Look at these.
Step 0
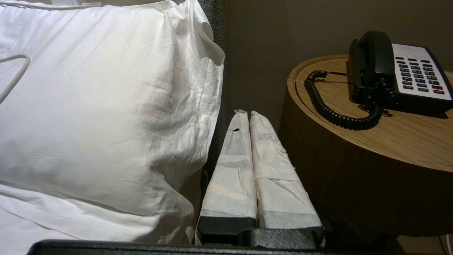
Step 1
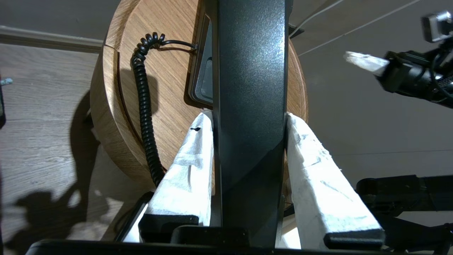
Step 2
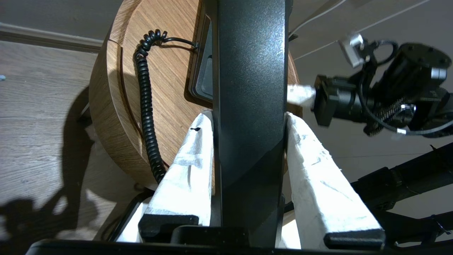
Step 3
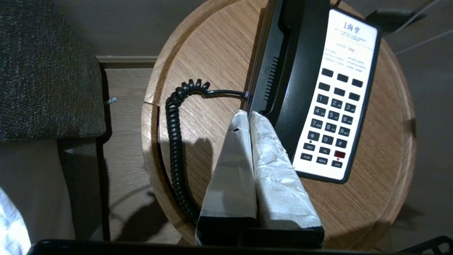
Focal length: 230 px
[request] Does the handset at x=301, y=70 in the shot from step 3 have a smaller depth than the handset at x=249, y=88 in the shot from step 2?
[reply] no
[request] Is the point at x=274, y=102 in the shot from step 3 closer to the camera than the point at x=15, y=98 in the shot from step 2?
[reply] yes
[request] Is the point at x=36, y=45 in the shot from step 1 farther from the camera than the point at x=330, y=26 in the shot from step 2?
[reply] no
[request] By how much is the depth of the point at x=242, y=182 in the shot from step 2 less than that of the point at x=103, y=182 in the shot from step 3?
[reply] 69.0 cm
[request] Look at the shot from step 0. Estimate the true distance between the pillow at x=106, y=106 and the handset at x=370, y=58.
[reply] approximately 44.2 cm
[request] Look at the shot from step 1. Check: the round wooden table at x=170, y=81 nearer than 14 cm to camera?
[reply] no
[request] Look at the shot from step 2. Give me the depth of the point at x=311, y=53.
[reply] approximately 109.6 cm
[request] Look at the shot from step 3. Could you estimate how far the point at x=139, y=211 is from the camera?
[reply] approximately 81.5 cm
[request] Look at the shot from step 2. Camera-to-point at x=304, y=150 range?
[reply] approximately 7.6 cm
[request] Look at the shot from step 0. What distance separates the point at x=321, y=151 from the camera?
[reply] approximately 37.3 cm
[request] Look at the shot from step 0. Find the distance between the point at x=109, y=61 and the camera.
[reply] approximately 31.8 cm
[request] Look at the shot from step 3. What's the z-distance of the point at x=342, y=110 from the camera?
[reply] approximately 28.4 cm
